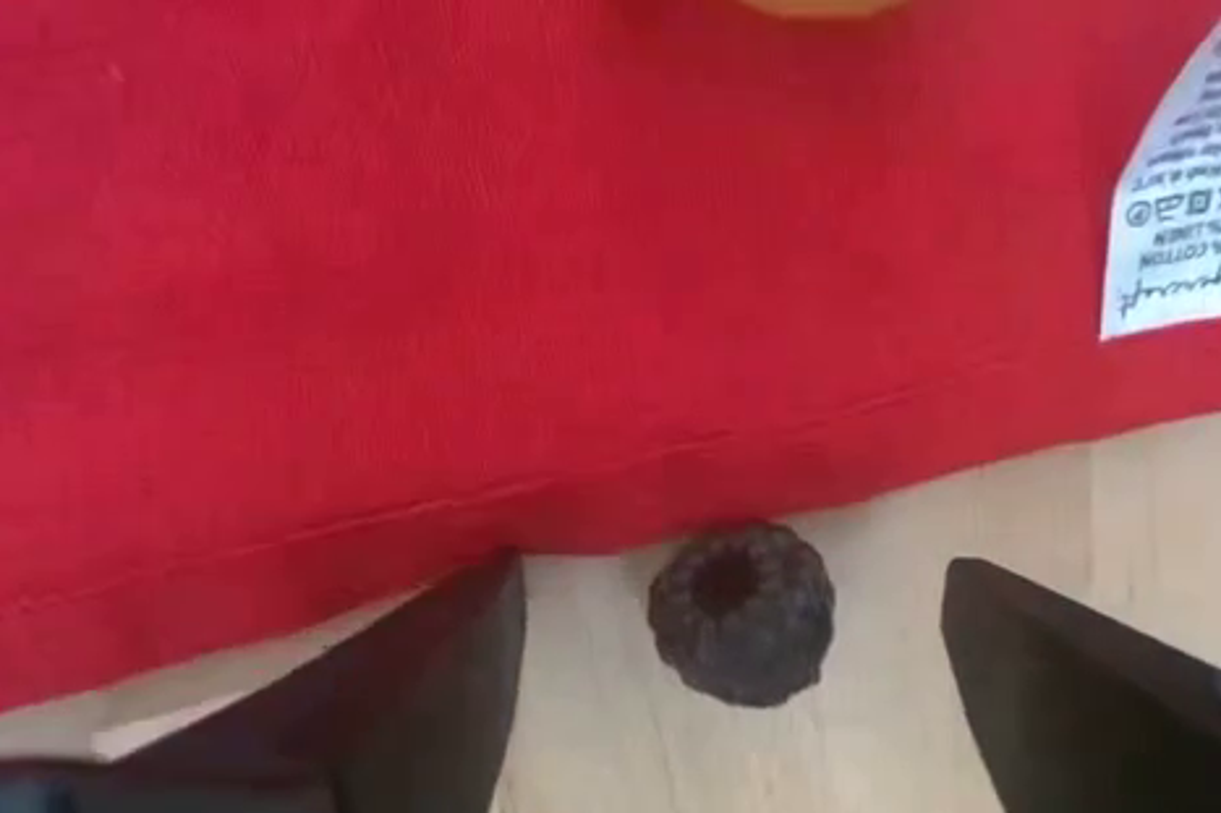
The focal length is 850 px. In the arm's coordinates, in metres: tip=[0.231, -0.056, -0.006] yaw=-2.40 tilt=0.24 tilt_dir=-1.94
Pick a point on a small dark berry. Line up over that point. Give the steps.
Small dark berry: pixel (738, 613)
Going straight down, the gripper lands at: (739, 613)
Offset right in the image ≈ -0.002 m
Offset up in the image ≈ 0.003 m
Image right, in the arm's axes = (cos(yaw), sin(yaw)) = (cos(-2.40), sin(-2.40)) = (-0.737, -0.675)
Image up, in the arm's axes = (-sin(yaw), cos(yaw)) = (0.675, -0.737)
Move = offset right × image right + offset up × image up = -0.002 × (-0.737, -0.675) + 0.003 × (0.675, -0.737) = (0.003, -0.001) m
Target = tip + move = (0.231, -0.056) + (0.003, -0.001) = (0.234, -0.057) m
Length of the move = √(0.003² + (-0.001)²) = 0.003 m
Lined up already (within 0.02 m)? 0.003 < 0.02, so yes
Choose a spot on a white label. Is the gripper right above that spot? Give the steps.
White label: pixel (1211, 158)
Going straight down, the gripper lands at: (739, 613)
Offset right in the image ≈ 0.061 m
Offset up in the image ≈ 0.056 m
Image right, in the arm's axes = (cos(yaw), sin(yaw)) = (cos(-2.40), sin(-2.40)) = (-0.737, -0.675)
Image up, in the arm's axes = (-sin(yaw), cos(yaw)) = (0.675, -0.737)
Move = offset right × image right + offset up × image up = 0.061 × (-0.737, -0.675) + 0.056 × (0.675, -0.737) = (-0.007, -0.082) m
Target = tip + move = (0.231, -0.056) + (-0.007, -0.082) = (0.224, -0.138) m
Length of the move = √((-0.007)² + (-0.082)²) = 0.082 m
Lined up (within 0.02 m)? 0.082 ≥ 0.02, so no
